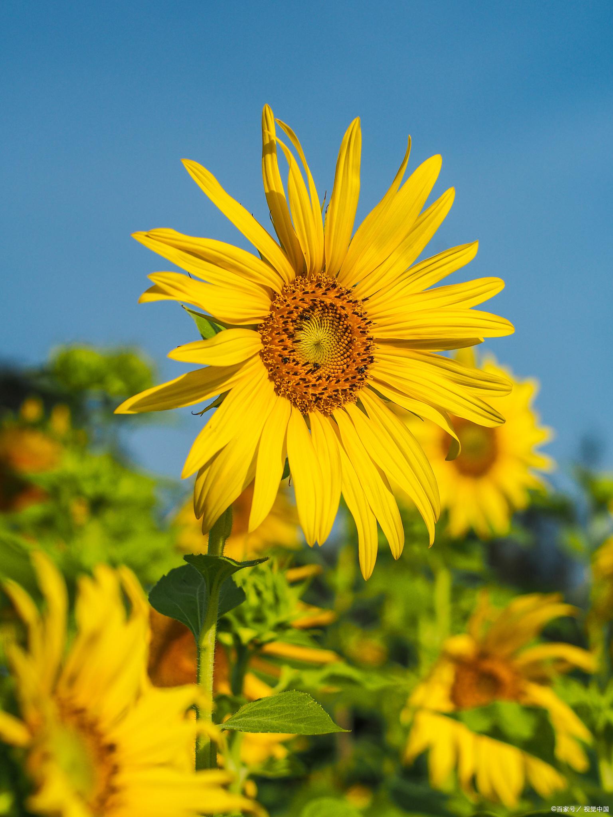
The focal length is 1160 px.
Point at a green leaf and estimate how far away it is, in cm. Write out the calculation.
Pixel: (283, 716)
Endpoints: (230, 717), (346, 730)
Size in pixels = sqrt((346 - 230)^2 + (730 - 717)^2) = 117 px
Physical size: about 3.9 cm
Distance from the camera = focal length * physical size / size in pixels = 1160 * 3.9 / 117 = 38.7 cm
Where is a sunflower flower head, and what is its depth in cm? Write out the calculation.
Pixel: (323, 344)
Endpoints: (352, 122), (365, 576)
Size in pixels = sqrt((365 - 352)^2 + (576 - 122)^2) = 454 px
Physical size: about 17.5 cm
Distance from the camera = focal length * physical size / size in pixels = 1160 * 17.5 / 454 = 44.7 cm
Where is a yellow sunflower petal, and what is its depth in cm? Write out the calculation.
Pixel: (278, 191)
Endpoints: (265, 105), (296, 271)
Size in pixels = sqrt((296 - 265)^2 + (271 - 105)^2) = 169 px
Physical size: about 6.2 cm
Distance from the camera = focal length * physical size / size in pixels = 1160 * 6.2 / 169 = 42.6 cm
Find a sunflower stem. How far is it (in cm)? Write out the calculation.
Pixel: (208, 644)
Endpoints: (201, 767), (226, 510)
Size in pixels = sqrt((226 - 201)^2 + (767 - 510)^2) = 258 px
Physical size: about 8.8 cm
Distance from the camera = focal length * physical size / size in pixels = 1160 * 8.8 / 258 = 39.6 cm
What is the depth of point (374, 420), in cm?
46.1
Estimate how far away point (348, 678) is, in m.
0.509
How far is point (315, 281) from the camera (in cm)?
45.9
